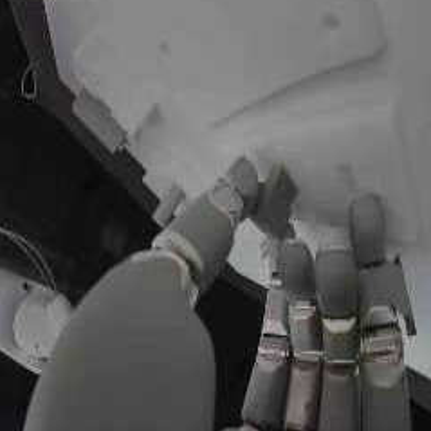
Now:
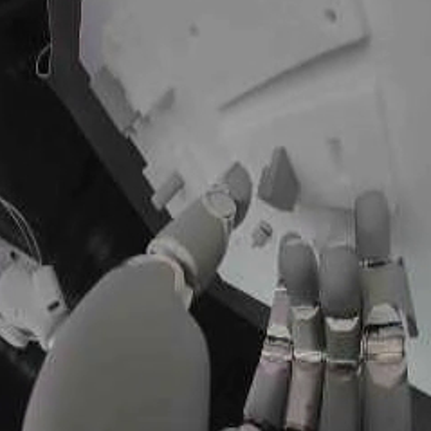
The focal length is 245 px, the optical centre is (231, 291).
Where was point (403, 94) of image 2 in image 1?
[425, 111]
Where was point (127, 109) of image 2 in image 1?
[115, 128]
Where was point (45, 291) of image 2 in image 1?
[60, 320]
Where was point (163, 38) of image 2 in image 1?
[139, 57]
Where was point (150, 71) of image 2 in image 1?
[132, 90]
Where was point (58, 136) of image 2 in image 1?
[54, 152]
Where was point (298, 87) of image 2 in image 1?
[298, 100]
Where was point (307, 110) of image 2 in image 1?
[311, 130]
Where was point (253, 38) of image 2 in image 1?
[239, 52]
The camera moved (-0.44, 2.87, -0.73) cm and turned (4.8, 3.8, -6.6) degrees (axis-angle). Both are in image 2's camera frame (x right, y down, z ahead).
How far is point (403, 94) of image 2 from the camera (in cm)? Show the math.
In image 1: (425, 111)
Lens distortion: too large to triangulate
Depth by eye ~ 7.2 cm
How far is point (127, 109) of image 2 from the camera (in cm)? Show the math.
In image 1: (115, 128)
Lens distortion: too large to triangulate
Depth by eye ~ 21.6 cm
